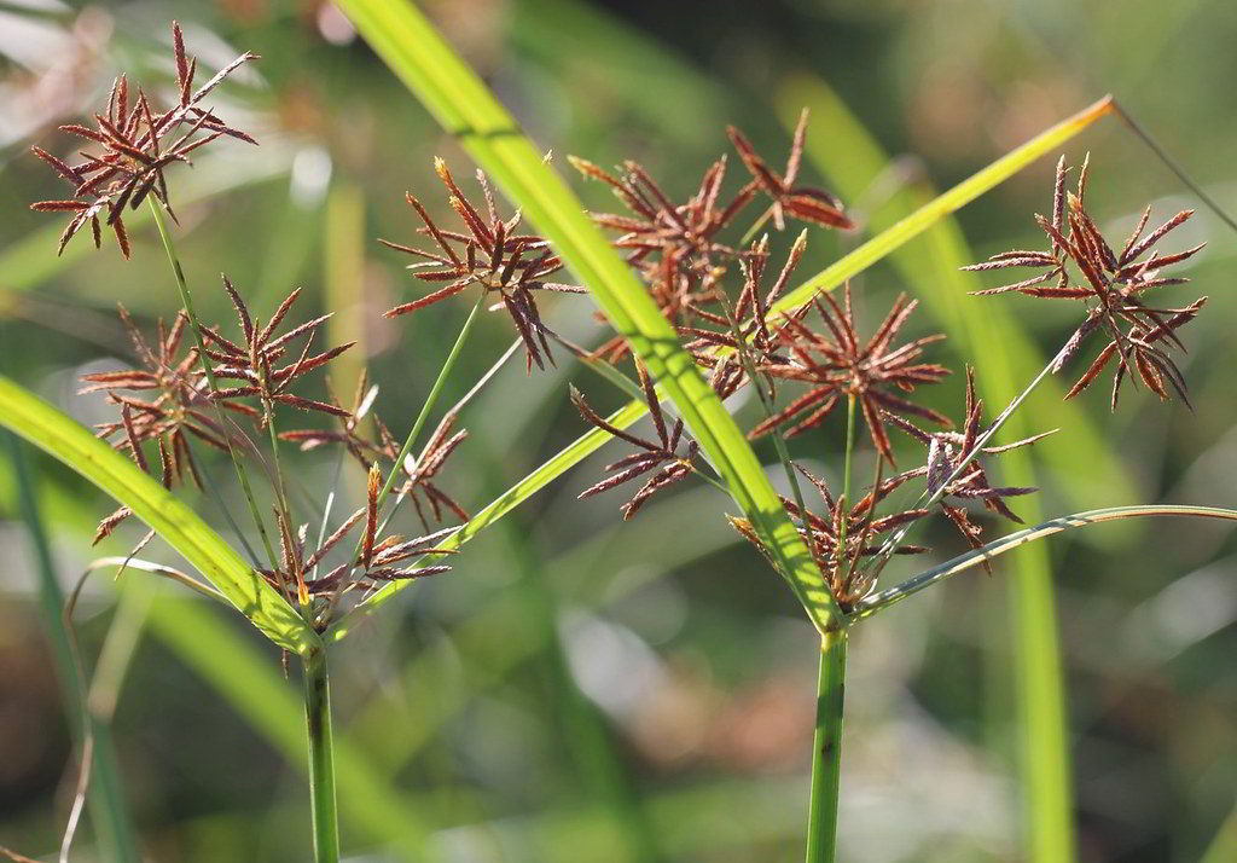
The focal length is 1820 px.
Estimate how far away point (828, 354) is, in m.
0.223
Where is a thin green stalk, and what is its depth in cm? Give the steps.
Pixel: (210, 377)
Opposite edges: (151, 196), (277, 571)
Apparent size = √((277 − 151)² + (571 − 196)²) = 396 px
Real size ≈ 4.8 cm
Distance = focal length × real size ÷ apparent size = 1820 × 4.8 ÷ 396 = 22.1 cm
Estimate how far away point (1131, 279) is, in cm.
23.0
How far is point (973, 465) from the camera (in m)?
0.241
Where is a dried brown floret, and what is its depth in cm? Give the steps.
Pixel: (1107, 290)
Opposite edges: (1052, 191), (1186, 404)
Apparent size = √((1186 − 1052)² + (404 − 191)²) = 252 px
Real size ≈ 3.2 cm
Distance = focal length × real size ÷ apparent size = 1820 × 3.2 ÷ 252 = 23.1 cm
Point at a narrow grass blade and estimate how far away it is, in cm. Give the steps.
Pixel: (942, 207)
Opposite edges: (772, 313), (1111, 100)
Apparent size = √((1111 − 772)² + (313 − 100)²) = 400 px
Real size ≈ 5.4 cm
Distance = focal length × real size ÷ apparent size = 1820 × 5.4 ÷ 400 = 24.6 cm
